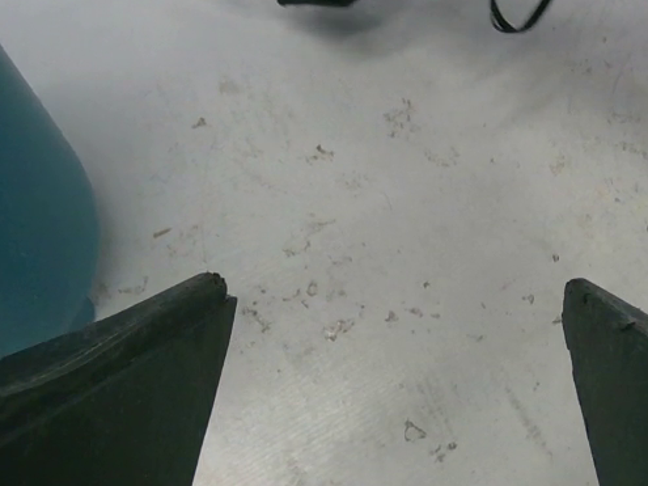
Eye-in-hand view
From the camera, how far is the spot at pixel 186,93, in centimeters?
The camera is 45.9 cm from the spot at pixel 186,93.

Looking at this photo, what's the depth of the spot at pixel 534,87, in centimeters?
Around 44.1 cm.

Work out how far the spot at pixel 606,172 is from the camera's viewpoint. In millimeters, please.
Roughly 405 mm from the viewpoint.

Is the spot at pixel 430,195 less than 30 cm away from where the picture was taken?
No

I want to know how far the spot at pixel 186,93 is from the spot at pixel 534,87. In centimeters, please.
That's roughly 27.9 cm.

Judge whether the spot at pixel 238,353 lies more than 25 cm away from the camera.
Yes

